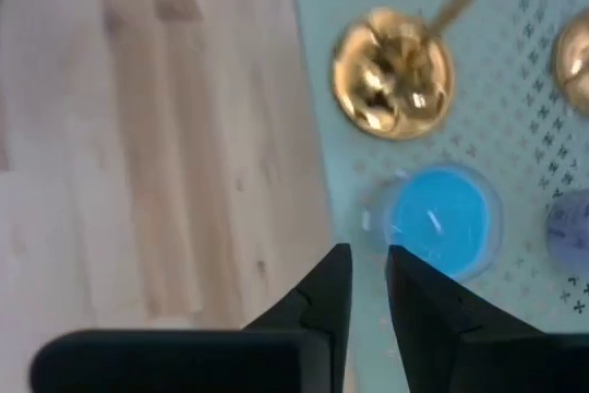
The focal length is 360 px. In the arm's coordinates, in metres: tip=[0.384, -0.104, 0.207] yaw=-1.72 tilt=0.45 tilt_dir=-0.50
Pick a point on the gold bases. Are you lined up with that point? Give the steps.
Gold bases: pixel (393, 71)
Spot straight below the gripper: (311, 233)
Gap right in the picture: about 0.026 m
Gap up in the picture: about 0.085 m
Picture right, in the arm's axes = (cos(yaw), sin(yaw)) = (cos(-1.72), sin(-1.72)) = (-0.149, -0.989)
Picture up, in the arm's axes = (-sin(yaw), cos(yaw)) = (0.989, -0.149)
Move = gap right * picture right + gap up * picture up = 0.026 * (-0.149, -0.989) + 0.085 * (0.989, -0.149) = (0.080, -0.038) m
New position = tip + move = (0.384, -0.104) + (0.080, -0.038) = (0.464, -0.142) m
Distance to move = sqrt(0.080^2 + (-0.038)^2) = 0.089 m
Lined up (within 0.02 m)? 0.089 >= 0.02, so no
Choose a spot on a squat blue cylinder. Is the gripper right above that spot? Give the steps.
Squat blue cylinder: pixel (440, 223)
Spot straight below the gripper: (311, 233)
Gap right in the picture: about 0.038 m
Gap up in the picture: about 0.011 m
Picture right, in the arm's axes = (cos(yaw), sin(yaw)) = (cos(-1.72), sin(-1.72)) = (-0.149, -0.989)
Picture up, in the arm's axes = (-sin(yaw), cos(yaw)) = (0.989, -0.149)
Move = gap right * picture right + gap up * picture up = 0.038 * (-0.149, -0.989) + 0.011 * (0.989, -0.149) = (0.005, -0.039) m
New position = tip + move = (0.384, -0.104) + (0.005, -0.039) = (0.389, -0.143) m
Distance to move = sqrt(0.005^2 + (-0.039)^2) = 0.039 m
Lined up (within 0.02 m)? 0.039 >= 0.02, so no
